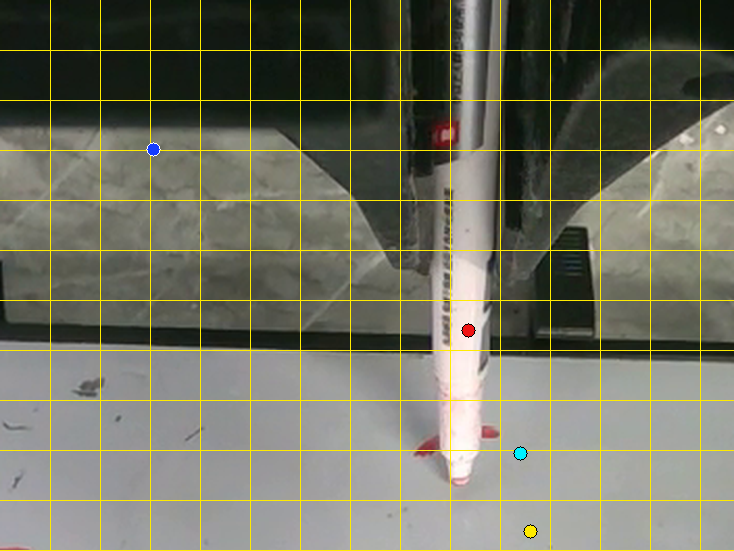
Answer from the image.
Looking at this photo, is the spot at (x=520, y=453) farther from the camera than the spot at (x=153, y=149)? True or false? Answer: false
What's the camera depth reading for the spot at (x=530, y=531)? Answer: around 6.6 inches
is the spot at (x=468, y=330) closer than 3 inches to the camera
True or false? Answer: false
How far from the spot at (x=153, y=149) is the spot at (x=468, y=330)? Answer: around 5.0 inches
